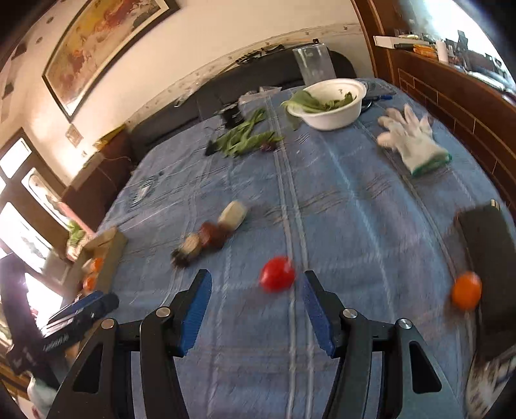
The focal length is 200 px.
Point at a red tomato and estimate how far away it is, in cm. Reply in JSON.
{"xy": [277, 274], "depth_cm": 16.3}
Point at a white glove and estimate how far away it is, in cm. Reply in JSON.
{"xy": [413, 142], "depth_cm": 18.2}
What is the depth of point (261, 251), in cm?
21.1
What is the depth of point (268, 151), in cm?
32.8
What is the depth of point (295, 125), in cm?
35.1
